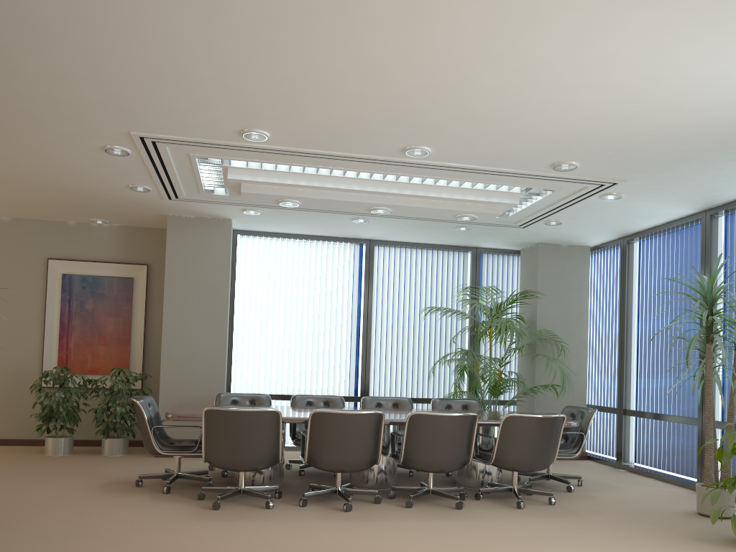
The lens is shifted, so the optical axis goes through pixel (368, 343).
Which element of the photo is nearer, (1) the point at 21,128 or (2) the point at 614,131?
(2) the point at 614,131

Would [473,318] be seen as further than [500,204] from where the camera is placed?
Yes

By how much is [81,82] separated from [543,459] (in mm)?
4732

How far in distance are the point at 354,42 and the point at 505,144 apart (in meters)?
1.93

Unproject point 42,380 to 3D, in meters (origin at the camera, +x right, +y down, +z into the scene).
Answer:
(-4.12, 0.47, 8.03)

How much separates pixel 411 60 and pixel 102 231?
631 centimetres

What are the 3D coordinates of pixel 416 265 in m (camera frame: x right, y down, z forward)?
(0.71, -1.15, 9.34)

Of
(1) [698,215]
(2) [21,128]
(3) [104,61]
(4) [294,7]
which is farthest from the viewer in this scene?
(1) [698,215]

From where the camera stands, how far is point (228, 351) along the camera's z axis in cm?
871

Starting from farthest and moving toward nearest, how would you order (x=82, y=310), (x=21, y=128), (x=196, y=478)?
(x=82, y=310), (x=196, y=478), (x=21, y=128)

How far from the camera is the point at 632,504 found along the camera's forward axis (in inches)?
238

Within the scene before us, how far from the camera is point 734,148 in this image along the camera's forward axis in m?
4.99

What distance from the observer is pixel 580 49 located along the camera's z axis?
354cm

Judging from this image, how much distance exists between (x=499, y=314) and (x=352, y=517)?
399 centimetres

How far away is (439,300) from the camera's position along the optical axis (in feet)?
30.9

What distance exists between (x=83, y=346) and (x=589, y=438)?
7.25m

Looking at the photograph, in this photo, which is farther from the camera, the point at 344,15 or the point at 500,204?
the point at 500,204

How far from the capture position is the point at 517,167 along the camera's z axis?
5.65 meters

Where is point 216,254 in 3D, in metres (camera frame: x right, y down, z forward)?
(-1.93, -1.14, 8.07)

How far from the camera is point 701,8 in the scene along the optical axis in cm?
311

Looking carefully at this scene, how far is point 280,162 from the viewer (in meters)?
5.73

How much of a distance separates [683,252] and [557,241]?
1.79 meters

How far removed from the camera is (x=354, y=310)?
9165mm
